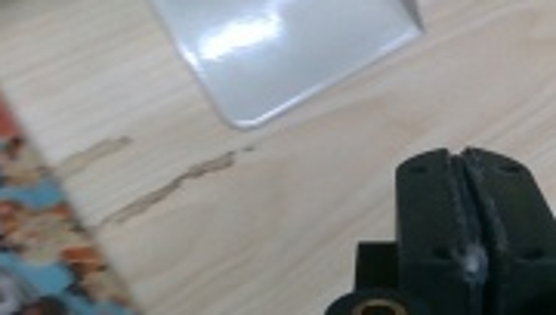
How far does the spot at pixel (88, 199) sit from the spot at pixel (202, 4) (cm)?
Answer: approx 8.4 cm
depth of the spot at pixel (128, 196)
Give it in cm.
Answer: 24.8 cm from the camera.
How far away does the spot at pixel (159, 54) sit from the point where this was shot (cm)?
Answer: The depth is 26.3 cm.
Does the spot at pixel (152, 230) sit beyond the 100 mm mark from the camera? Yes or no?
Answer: Yes
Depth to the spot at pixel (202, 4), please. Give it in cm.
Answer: Maybe 26.7 cm.
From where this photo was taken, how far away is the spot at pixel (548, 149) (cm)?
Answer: 24.9 cm, roughly.
